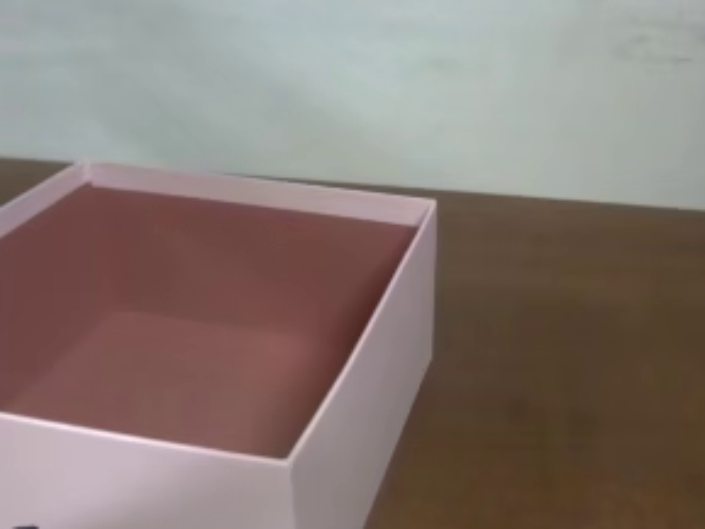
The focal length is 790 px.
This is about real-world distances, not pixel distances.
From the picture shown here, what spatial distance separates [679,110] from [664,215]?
79 mm

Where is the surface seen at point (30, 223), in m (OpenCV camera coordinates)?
(-0.155, -0.020, 0.403)

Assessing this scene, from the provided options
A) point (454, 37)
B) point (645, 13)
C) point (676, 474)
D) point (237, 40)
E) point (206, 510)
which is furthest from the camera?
point (237, 40)

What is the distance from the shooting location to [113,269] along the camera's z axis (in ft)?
1.527

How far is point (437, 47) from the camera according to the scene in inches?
22.91

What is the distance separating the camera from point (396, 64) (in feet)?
1.958

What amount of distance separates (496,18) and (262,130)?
0.207m

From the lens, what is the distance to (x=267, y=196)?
1.367ft

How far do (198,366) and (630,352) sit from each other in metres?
0.235

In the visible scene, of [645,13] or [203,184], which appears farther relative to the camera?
[645,13]

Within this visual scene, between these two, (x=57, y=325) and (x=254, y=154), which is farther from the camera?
(x=254, y=154)

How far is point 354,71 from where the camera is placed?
60.7cm

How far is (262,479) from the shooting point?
0.234m

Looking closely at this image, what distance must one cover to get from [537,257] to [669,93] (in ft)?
0.531

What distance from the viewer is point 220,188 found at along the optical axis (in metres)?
0.421

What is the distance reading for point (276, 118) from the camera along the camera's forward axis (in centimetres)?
64.0

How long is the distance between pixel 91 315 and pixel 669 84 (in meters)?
0.417

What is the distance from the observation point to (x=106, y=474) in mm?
261

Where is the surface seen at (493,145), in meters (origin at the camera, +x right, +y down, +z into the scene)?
(0.111, -0.093, 0.608)

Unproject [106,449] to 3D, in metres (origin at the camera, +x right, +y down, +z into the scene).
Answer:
(-0.075, 0.057, 0.252)

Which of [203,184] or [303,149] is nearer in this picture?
[203,184]

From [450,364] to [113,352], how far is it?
0.597ft

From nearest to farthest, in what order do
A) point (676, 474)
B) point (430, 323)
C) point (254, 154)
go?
point (676, 474) → point (430, 323) → point (254, 154)
